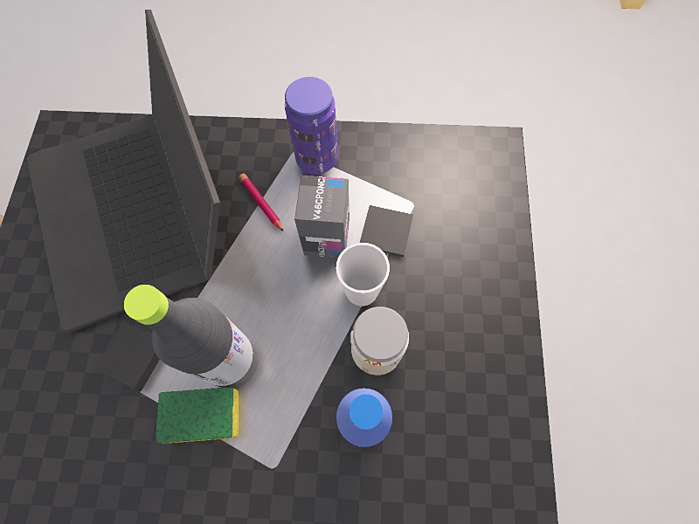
Input: How much depth separates the bottle seen at 363,417 from the tile seen at 387,230? [cm]
Output: 30.9 centimetres.
Input: How far off is point 351,33 from whoever took this picture? [cm]
Output: 170.7 centimetres.
Input: distance from camera to the box seen at 322,215? [cm]
Output: 61.5 centimetres.
Input: Tell me the distance from the camera to the jar seen at 378,340. [cm]
Output: 57.2 centimetres.
